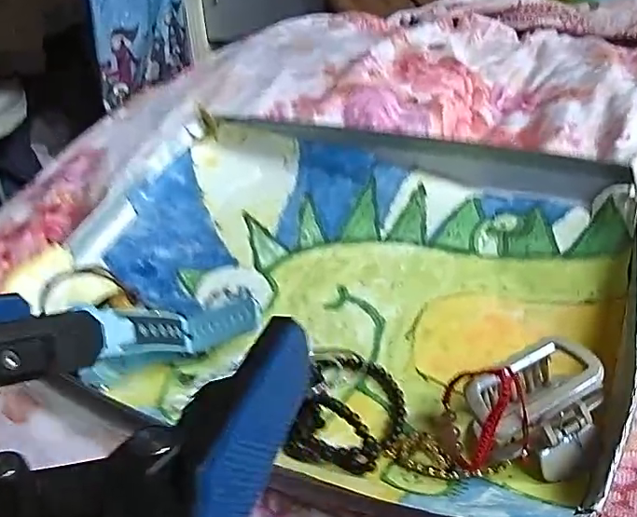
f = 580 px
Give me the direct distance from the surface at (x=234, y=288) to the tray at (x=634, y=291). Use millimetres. 237mm.
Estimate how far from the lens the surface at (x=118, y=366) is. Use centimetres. 30.2cm.
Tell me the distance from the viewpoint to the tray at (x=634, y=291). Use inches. 10.2in.
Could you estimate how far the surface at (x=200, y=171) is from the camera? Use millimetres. 460mm.
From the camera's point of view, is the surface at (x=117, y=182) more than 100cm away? No.
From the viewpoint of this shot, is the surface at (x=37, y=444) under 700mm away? Yes.
